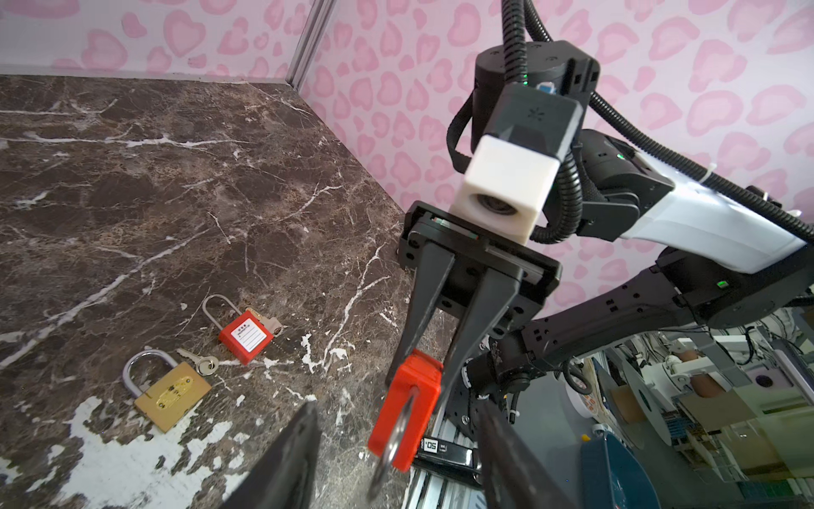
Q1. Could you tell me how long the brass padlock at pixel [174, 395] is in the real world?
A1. 7.7 cm.

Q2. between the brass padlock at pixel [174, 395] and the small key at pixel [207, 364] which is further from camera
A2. The small key is further.

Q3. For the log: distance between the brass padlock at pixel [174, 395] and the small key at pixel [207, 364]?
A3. roughly 4.3 cm

